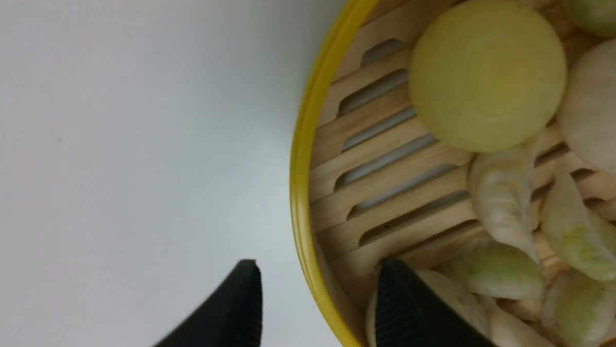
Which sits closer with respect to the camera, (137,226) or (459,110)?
(459,110)

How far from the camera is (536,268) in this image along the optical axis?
19.4 centimetres

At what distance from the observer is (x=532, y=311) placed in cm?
21.2

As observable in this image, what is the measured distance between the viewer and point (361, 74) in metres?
0.187

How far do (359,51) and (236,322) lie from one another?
0.130m

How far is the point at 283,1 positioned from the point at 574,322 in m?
0.186

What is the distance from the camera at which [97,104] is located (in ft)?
0.676

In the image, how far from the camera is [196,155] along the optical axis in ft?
0.687

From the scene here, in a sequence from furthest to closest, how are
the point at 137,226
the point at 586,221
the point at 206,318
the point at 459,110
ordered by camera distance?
the point at 137,226 → the point at 586,221 → the point at 459,110 → the point at 206,318

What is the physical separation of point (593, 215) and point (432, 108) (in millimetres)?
87

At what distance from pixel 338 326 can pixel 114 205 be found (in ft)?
0.384

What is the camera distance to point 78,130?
20.8cm

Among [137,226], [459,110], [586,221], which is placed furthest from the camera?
[137,226]

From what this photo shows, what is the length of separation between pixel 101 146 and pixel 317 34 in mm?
107

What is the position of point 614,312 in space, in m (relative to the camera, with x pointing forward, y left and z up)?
(0.200, -0.132, -0.060)

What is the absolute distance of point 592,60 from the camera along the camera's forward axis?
0.166m

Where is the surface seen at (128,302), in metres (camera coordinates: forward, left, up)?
(0.226, 0.086, -0.062)

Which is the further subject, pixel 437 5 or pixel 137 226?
pixel 137 226

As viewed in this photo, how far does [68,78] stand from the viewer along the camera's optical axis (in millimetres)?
204

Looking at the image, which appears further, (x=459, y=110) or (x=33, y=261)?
(x=33, y=261)

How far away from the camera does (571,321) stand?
0.669 feet

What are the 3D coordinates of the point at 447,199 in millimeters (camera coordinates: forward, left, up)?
(204, -61, -11)
